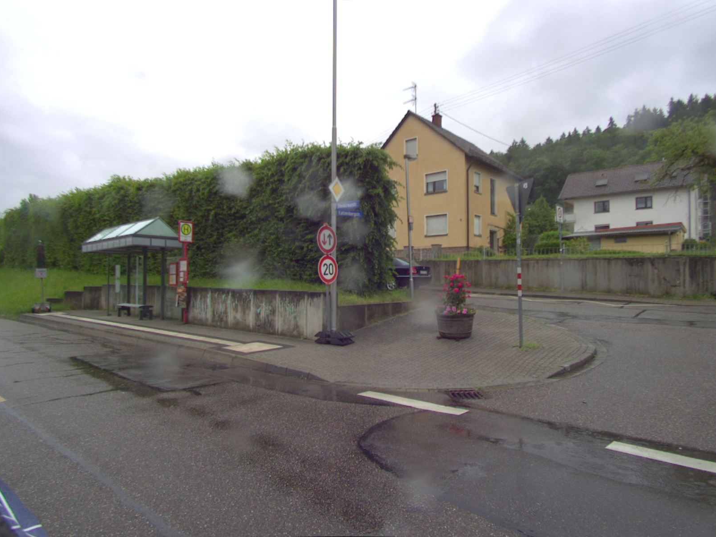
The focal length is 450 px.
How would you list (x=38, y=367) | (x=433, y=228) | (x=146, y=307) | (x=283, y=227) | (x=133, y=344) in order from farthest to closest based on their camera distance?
(x=433, y=228)
(x=146, y=307)
(x=283, y=227)
(x=133, y=344)
(x=38, y=367)

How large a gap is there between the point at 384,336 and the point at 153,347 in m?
5.26

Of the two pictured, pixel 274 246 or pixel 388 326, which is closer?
pixel 388 326

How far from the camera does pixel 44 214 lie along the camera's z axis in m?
26.5

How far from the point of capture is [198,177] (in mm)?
15783

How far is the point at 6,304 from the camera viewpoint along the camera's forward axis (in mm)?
20858

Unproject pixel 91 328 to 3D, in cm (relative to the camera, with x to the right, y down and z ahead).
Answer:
(-790, 172, 1306)

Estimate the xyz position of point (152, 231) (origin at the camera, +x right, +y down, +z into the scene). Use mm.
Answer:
(-6158, -1092, 13259)

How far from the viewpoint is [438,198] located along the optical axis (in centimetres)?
2910

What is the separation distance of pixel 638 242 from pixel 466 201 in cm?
1995

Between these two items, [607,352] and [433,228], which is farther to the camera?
[433,228]

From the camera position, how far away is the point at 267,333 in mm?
10763

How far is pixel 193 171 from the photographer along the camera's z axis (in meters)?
17.8

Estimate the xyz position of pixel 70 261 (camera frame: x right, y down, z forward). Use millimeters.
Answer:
(-16348, -415, 25013)

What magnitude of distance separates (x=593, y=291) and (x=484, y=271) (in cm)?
413

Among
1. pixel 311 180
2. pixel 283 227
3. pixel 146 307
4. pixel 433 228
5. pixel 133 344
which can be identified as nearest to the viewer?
pixel 133 344

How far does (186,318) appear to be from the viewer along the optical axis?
13289 mm

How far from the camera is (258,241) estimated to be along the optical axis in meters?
14.5

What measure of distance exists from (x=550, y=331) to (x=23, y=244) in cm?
3355

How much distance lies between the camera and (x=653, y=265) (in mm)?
15099

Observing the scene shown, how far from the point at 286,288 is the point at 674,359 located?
826 centimetres

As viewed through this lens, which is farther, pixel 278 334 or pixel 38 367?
pixel 278 334

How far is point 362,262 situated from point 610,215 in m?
52.0
